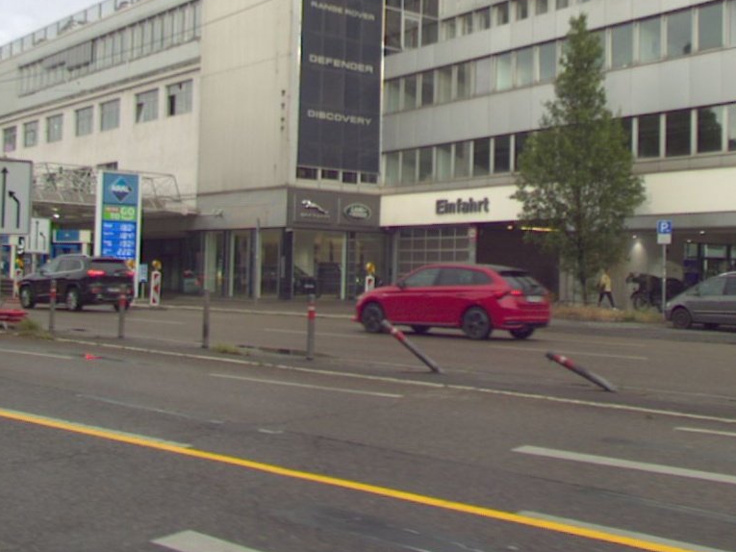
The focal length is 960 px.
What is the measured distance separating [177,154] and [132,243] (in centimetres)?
1043

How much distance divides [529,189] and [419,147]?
454 inches

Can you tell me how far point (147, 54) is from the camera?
54.8m

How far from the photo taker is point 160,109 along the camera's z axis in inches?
2110

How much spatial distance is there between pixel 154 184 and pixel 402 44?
16238mm

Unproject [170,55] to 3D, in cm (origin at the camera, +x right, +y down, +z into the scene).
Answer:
(-1098, -1196, 5281)

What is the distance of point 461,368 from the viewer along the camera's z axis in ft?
45.5

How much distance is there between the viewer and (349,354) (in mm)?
16187

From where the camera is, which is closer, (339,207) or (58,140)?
(339,207)

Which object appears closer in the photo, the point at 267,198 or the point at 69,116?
the point at 267,198

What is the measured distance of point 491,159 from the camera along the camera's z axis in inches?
1788

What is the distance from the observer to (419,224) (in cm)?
4454

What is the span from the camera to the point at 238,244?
2138 inches

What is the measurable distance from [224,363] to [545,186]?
20.6m

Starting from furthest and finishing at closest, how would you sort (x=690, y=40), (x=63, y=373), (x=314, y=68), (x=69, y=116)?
1. (x=69, y=116)
2. (x=314, y=68)
3. (x=690, y=40)
4. (x=63, y=373)

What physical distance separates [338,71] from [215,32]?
7468 mm

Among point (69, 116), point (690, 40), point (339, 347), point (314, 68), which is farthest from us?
point (69, 116)

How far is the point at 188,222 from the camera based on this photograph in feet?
165

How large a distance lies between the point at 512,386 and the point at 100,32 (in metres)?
53.9

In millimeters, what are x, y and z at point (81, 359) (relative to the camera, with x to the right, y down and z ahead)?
(-4382, 1221, 14767)

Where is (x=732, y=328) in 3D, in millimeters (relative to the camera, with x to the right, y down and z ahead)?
(10528, 1464, 27915)

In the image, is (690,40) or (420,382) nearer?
(420,382)

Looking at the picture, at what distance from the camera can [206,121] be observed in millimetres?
49033
